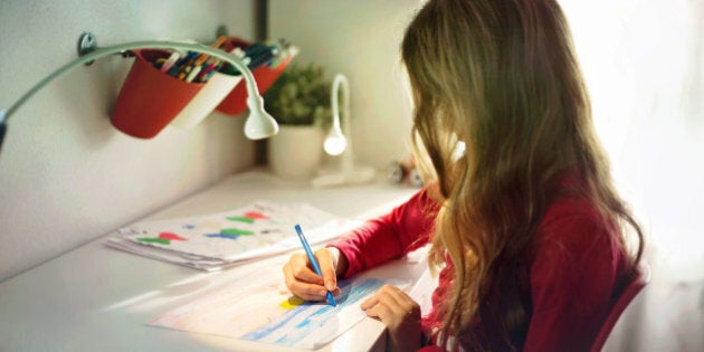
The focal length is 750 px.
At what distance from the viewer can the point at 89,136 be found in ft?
4.03

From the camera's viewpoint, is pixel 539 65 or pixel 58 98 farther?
pixel 58 98

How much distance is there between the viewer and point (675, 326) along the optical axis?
137cm

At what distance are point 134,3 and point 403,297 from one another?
70cm

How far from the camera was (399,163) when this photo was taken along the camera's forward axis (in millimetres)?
1686

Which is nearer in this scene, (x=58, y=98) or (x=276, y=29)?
(x=58, y=98)

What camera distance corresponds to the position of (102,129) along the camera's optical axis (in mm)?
1257

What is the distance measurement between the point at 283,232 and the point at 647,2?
2.43ft

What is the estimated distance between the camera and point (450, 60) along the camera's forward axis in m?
0.93

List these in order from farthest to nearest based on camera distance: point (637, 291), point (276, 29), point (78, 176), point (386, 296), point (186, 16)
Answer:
1. point (276, 29)
2. point (186, 16)
3. point (78, 176)
4. point (386, 296)
5. point (637, 291)

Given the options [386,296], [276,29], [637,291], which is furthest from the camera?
[276,29]

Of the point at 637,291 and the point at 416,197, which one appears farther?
the point at 416,197

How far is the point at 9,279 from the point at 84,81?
33 centimetres

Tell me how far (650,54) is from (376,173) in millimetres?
686

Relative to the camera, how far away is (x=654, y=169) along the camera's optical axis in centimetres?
133

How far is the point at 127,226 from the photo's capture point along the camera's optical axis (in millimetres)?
1338

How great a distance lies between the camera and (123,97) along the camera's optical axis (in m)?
1.23

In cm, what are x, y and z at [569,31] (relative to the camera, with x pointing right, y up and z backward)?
(27, 18, -95)

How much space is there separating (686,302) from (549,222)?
61 cm

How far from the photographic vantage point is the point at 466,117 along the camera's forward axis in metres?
0.94

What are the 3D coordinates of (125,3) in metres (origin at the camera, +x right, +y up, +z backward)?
(-0.38, 0.29, -1.28)

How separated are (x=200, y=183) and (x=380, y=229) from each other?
536 mm

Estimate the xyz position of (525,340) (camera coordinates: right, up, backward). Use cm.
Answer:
(21, -20, -93)
